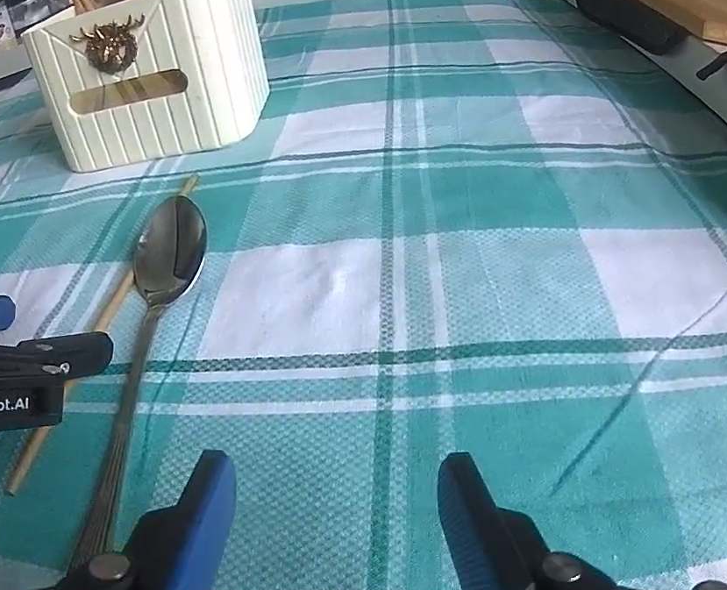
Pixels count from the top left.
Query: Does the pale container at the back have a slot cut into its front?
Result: Yes, a long rounded one.
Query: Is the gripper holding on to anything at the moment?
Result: No, its two fingers are open with nothing between them.
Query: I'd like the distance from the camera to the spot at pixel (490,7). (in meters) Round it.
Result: 0.64 m.
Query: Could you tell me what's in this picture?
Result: A robot gripper reaches over a teal and white checked cloth where a metal spoon lies across a thin wooden stick, near a cream ribbed container with an antlered ornament on its front.
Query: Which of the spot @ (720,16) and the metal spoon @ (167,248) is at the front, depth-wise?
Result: The metal spoon.
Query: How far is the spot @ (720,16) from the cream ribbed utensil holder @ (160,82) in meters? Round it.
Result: 0.46 m.
